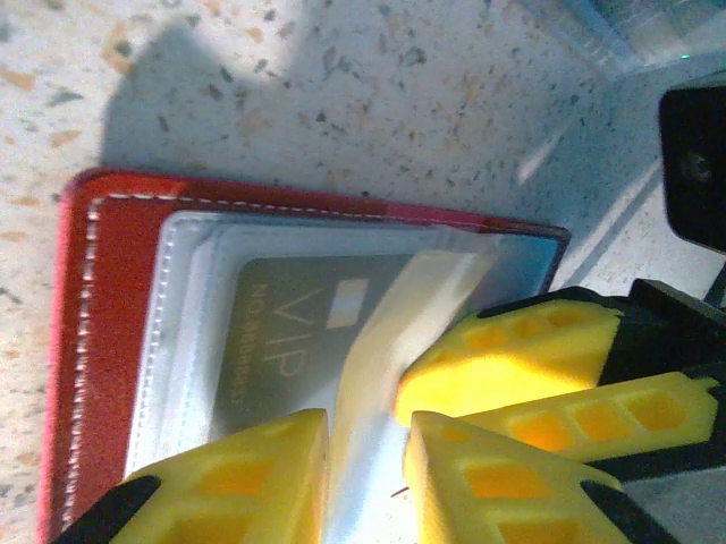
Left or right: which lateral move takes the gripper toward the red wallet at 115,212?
Left.
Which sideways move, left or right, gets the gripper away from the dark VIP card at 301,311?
Right.
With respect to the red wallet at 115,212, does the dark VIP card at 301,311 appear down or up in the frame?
Down.
